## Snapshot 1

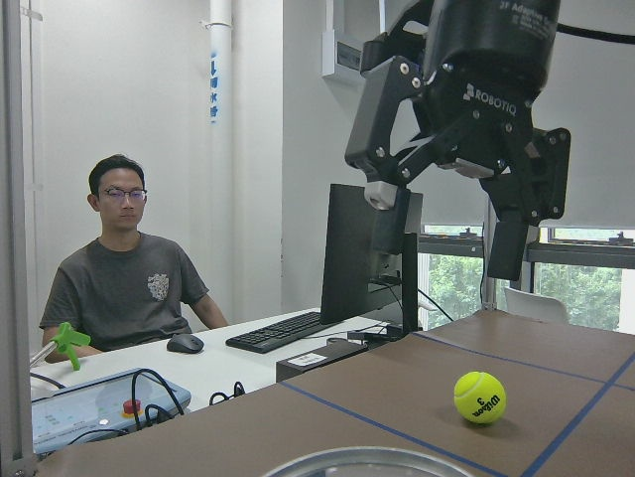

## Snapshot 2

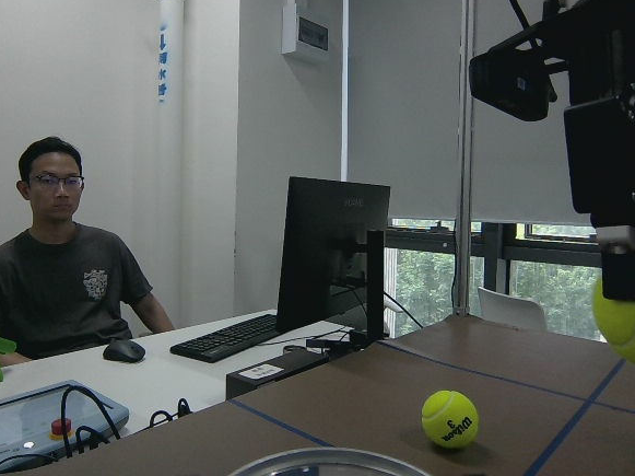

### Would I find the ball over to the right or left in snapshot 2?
right

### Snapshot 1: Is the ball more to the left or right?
right

